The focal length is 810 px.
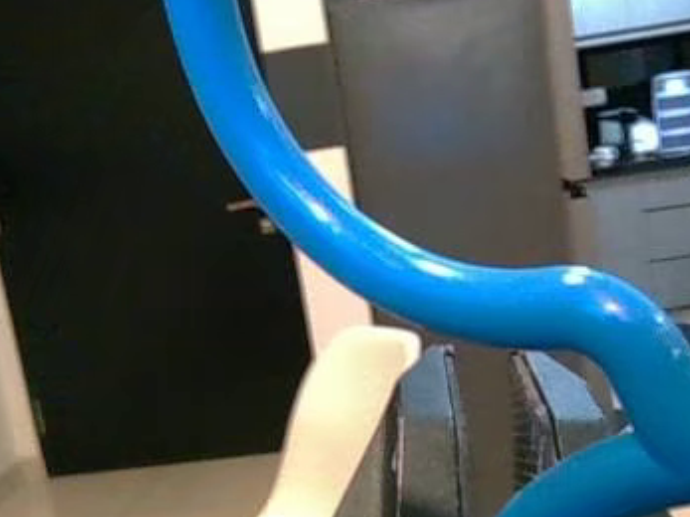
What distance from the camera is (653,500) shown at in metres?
0.059

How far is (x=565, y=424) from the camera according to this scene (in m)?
0.079

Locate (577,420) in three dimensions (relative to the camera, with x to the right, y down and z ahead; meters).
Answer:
(0.023, 0.016, 0.080)

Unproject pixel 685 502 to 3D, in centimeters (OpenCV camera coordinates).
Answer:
(2.5, 1.8, 5.8)

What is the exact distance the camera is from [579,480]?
6.3 cm

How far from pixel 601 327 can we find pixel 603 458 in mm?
11

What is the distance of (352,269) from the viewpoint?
0.066 meters

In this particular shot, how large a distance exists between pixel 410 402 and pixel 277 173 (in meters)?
0.030

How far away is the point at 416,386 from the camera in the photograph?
3.46 inches

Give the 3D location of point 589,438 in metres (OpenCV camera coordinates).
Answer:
(0.024, 0.018, 0.077)

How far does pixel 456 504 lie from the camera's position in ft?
0.231

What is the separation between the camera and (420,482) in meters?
0.072

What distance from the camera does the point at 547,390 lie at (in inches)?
3.35

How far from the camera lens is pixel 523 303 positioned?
62 mm
